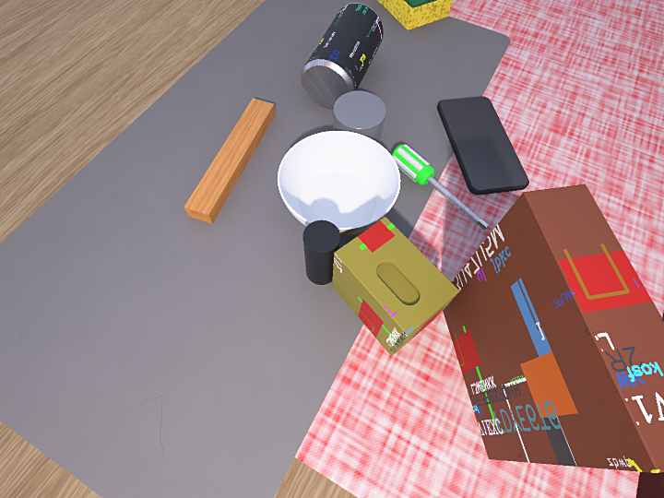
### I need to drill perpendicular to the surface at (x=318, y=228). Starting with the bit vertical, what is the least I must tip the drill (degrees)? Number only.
0

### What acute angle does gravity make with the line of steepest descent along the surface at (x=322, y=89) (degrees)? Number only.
0

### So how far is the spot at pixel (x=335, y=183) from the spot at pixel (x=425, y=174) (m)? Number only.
0.10

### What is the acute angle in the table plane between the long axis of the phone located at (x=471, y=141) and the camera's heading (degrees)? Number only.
12

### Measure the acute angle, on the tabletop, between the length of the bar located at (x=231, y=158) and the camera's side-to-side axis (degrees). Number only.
71

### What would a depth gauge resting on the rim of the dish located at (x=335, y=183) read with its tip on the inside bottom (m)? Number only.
0.04

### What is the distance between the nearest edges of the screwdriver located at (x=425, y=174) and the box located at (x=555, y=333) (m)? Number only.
0.06

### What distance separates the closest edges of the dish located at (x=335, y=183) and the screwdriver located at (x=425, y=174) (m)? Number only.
0.03

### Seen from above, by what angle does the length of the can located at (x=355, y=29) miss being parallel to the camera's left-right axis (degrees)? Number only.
69

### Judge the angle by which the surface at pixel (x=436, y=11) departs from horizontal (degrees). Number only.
90

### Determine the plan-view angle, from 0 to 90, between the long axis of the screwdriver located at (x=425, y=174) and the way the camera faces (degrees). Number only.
43

